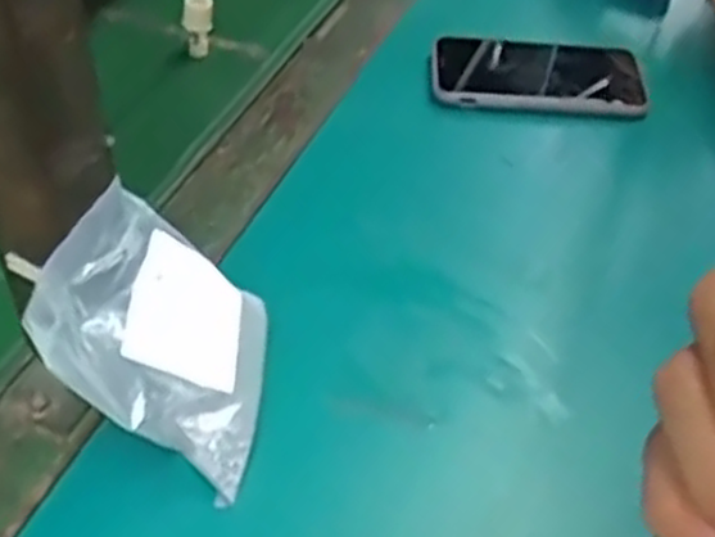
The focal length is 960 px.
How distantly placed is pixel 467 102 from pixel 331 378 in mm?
247

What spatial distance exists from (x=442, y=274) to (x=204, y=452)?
179 millimetres

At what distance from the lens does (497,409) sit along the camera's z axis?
466mm

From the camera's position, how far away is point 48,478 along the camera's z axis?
1.390ft

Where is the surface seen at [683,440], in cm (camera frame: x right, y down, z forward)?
(6.7, 3.5, 19.8)

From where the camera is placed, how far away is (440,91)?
2.103ft

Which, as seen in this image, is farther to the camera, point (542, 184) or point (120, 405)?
point (542, 184)

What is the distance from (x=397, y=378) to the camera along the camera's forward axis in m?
0.47

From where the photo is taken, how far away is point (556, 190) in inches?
23.13

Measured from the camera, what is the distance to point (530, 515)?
0.43 m

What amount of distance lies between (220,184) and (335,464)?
0.671 feet

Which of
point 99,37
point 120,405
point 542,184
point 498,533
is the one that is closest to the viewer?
point 120,405

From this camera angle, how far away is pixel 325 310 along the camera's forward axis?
0.50 meters

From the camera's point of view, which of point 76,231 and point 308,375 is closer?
point 76,231

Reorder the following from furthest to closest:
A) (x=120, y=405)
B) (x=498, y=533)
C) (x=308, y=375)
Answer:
(x=308, y=375), (x=498, y=533), (x=120, y=405)

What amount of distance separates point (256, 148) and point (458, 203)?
130 mm

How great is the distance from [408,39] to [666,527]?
20.56 inches

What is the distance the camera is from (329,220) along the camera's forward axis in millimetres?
559

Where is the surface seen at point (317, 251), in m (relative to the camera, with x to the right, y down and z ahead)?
(-0.022, -0.010, 0.535)

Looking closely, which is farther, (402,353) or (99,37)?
(99,37)

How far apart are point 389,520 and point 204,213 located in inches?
8.31

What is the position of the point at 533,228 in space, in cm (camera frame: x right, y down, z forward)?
(10.4, -2.4, 57.0)

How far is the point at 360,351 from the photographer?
48.5 centimetres
